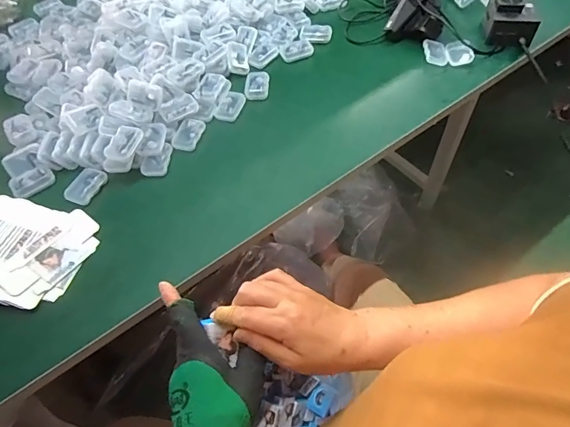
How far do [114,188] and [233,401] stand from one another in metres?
0.349

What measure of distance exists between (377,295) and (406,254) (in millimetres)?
581

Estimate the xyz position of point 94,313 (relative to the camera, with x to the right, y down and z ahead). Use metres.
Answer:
(-0.239, 0.126, 0.499)

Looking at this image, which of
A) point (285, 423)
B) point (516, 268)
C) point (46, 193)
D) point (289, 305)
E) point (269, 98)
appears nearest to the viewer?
point (289, 305)

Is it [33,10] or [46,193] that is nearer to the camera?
[46,193]

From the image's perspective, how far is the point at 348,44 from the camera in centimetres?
69.9

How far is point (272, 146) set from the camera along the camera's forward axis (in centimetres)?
61.0

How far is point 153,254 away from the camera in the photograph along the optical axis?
563mm

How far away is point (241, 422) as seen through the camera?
1.124 feet

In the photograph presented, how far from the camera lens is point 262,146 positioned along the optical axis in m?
0.610

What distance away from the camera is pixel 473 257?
1250 millimetres

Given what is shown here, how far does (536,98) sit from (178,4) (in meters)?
1.396

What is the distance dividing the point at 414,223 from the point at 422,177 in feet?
0.504

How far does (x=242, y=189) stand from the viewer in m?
0.616

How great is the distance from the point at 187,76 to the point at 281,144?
0.580 feet

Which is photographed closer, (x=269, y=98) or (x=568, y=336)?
(x=568, y=336)

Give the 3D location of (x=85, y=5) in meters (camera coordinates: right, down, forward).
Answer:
(-0.391, -0.407, 0.778)

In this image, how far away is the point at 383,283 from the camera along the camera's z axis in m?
0.749

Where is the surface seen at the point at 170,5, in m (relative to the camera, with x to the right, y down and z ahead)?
(-0.202, -0.369, 0.703)

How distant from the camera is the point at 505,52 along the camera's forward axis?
2.134ft

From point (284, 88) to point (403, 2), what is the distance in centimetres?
25.1

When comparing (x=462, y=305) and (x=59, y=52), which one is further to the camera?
(x=59, y=52)

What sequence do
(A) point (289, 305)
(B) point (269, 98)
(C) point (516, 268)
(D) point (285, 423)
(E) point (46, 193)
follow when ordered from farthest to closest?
(C) point (516, 268) > (D) point (285, 423) > (B) point (269, 98) > (E) point (46, 193) > (A) point (289, 305)
